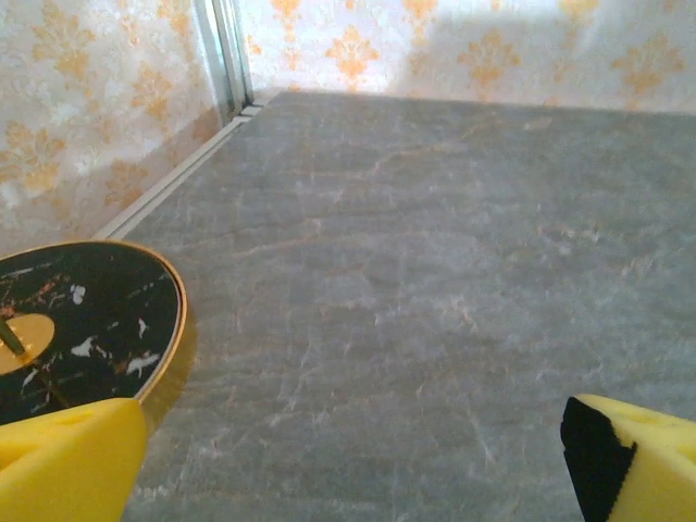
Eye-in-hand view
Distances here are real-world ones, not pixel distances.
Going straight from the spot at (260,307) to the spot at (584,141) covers 30.8 cm.
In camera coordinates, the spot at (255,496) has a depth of 15.7 cm.
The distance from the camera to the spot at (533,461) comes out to 16.1 cm.
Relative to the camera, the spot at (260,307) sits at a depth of 23.0 cm.
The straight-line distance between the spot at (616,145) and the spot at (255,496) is 37.3 cm.
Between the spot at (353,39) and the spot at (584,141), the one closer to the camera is the spot at (584,141).
